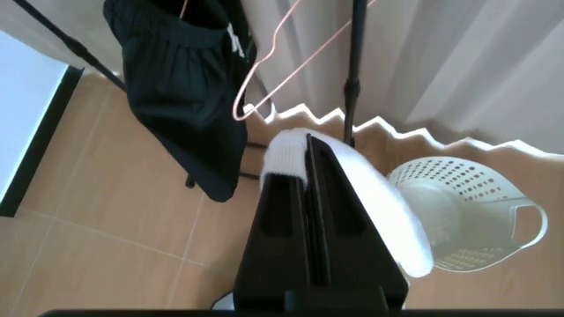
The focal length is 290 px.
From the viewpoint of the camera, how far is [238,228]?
1382mm

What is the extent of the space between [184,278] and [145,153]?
0.713m

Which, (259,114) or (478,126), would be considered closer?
(478,126)

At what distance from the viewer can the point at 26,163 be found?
157.8cm

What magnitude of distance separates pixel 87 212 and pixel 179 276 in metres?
0.653

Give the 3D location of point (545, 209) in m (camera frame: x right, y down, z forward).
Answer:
(1.090, 0.205, 1.168)

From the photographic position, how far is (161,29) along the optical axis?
1.416 ft

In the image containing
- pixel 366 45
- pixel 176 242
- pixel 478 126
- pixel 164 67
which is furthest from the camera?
pixel 176 242

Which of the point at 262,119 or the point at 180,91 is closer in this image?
the point at 180,91

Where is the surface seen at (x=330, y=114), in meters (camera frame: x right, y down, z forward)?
(0.238, -0.219, 1.406)

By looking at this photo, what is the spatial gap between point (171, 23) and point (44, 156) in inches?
70.04

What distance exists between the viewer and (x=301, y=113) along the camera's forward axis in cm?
145.6

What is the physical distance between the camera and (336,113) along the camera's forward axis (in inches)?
54.85

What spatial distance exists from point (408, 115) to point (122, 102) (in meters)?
1.609

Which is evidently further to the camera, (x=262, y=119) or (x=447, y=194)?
(x=262, y=119)

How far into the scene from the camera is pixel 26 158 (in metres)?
1.575

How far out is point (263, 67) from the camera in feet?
3.513

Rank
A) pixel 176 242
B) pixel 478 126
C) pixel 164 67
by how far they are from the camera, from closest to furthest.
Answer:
pixel 164 67 → pixel 478 126 → pixel 176 242

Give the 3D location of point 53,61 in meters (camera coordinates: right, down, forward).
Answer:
(-1.339, -0.577, 1.648)

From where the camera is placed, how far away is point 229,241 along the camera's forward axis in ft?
4.492

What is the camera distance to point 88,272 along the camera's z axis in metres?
1.432

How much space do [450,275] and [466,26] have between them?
37.72 inches

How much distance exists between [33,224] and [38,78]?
2.680 ft
